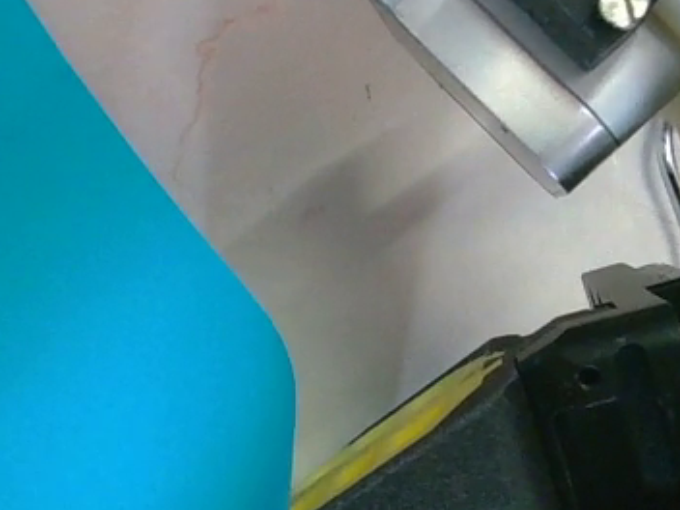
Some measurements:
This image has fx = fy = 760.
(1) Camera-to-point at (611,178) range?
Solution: Approximately 236 mm
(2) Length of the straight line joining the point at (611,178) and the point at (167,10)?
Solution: Approximately 146 mm
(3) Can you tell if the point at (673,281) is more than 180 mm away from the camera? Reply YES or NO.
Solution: NO
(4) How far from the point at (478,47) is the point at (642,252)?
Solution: Approximately 158 mm
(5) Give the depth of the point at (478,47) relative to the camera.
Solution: Approximately 102 mm
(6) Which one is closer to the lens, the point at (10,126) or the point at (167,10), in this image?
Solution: The point at (10,126)
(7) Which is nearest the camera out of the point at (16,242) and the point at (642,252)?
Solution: The point at (16,242)
